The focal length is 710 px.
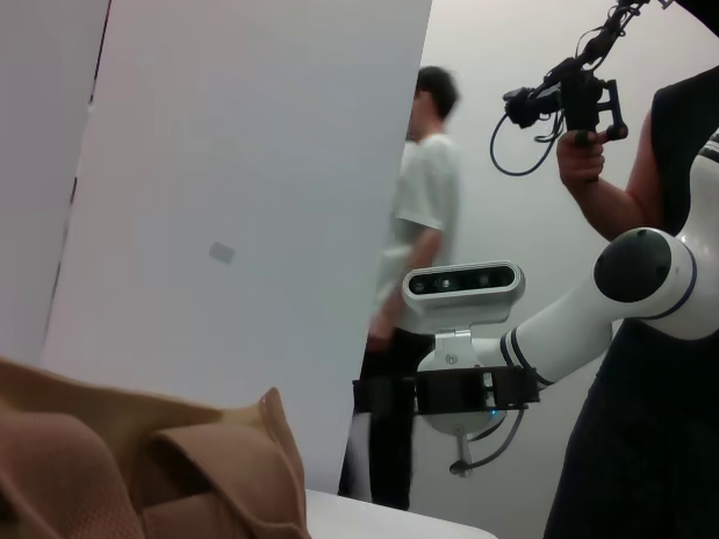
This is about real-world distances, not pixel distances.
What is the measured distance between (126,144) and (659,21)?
179.6cm

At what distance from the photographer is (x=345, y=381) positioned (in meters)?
0.861

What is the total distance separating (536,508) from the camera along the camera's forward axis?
2.081 metres

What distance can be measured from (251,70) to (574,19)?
5.302 ft

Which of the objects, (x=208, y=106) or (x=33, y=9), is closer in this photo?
(x=33, y=9)

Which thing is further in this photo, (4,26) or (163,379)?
(163,379)

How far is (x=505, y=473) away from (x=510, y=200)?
0.812 metres

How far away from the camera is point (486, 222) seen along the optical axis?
215.9 centimetres

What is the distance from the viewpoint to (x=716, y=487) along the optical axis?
85.2 centimetres

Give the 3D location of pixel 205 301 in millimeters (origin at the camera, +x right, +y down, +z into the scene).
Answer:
(-191, 40, 873)

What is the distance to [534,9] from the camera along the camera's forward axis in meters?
2.209

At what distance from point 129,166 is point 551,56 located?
5.401 feet

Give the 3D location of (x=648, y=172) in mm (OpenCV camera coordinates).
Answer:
(401, -135, 997)

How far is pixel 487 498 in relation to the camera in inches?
82.31

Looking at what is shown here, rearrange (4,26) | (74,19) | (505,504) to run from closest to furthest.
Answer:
(4,26), (74,19), (505,504)

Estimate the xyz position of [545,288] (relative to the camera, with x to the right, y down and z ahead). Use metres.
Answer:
(0.558, 0.058, 2.141)

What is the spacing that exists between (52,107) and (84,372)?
1.053 feet

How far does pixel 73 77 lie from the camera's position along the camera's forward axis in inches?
33.69

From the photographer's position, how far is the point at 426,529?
29.91 inches

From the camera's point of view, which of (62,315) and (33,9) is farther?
(62,315)

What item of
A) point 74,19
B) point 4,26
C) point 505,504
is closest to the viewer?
point 4,26

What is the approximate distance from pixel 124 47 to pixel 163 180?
17.7cm

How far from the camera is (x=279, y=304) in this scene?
0.867m
